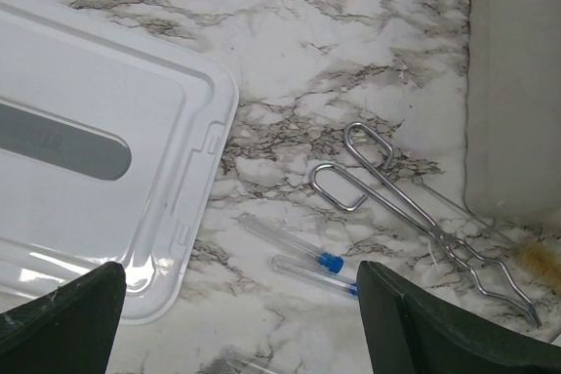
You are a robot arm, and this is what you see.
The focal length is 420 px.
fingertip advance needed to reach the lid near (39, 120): 16.7 centimetres
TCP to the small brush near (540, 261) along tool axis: 12.4 centimetres
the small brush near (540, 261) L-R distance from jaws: Right: 25.2 centimetres
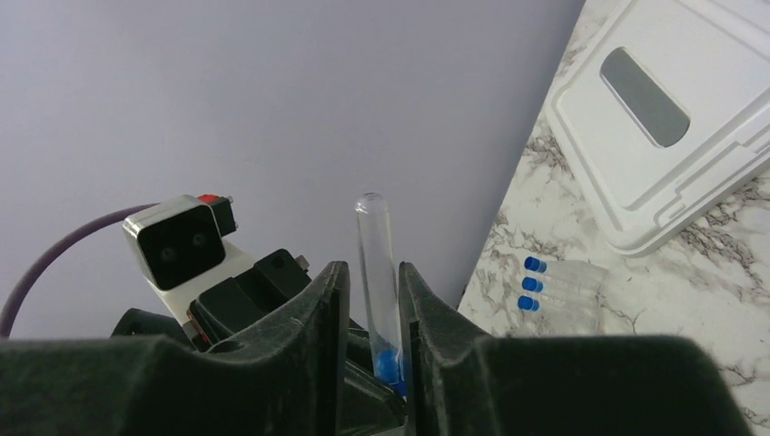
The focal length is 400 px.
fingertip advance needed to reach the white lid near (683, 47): 27.6 centimetres
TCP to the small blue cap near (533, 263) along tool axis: 12.4 centimetres
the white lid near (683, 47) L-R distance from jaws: Right: 28.3 centimetres
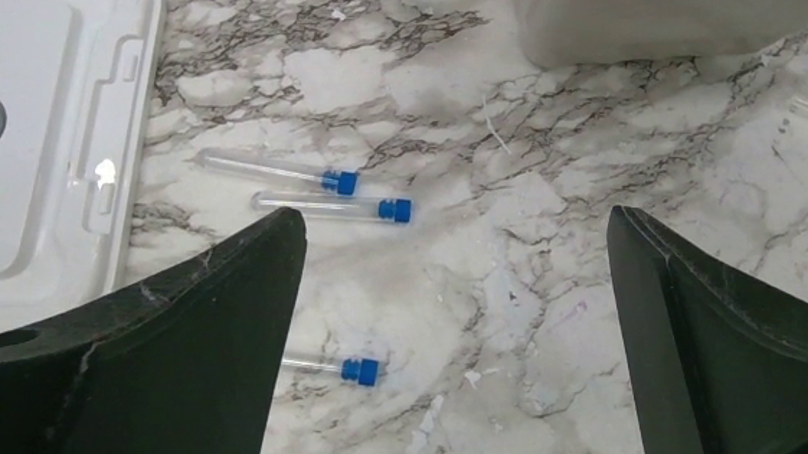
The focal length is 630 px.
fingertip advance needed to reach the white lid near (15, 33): 17.8 centimetres
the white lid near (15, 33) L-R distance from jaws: Left: 24.6 centimetres
